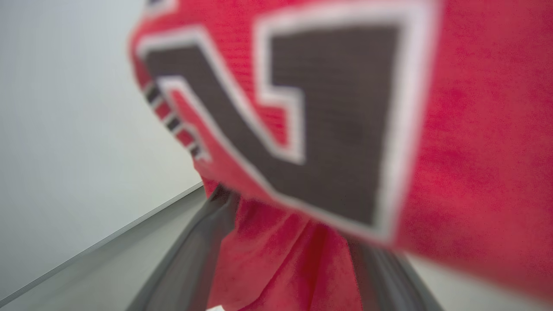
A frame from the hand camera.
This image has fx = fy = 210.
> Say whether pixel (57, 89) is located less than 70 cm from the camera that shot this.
Yep.
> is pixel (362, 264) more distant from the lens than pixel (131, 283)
Nope.
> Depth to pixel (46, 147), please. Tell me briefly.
Pixel (46, 147) lies at roughly 34.3 cm from the camera.
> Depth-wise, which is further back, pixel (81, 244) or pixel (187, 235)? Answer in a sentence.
Of pixel (81, 244) and pixel (187, 235), the camera is farther from pixel (81, 244).
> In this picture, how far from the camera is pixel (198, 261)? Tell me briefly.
The scene depth at pixel (198, 261) is 6.4 cm.
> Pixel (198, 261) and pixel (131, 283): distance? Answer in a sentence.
The actual distance between pixel (198, 261) and pixel (131, 283) is close to 60.3 cm.
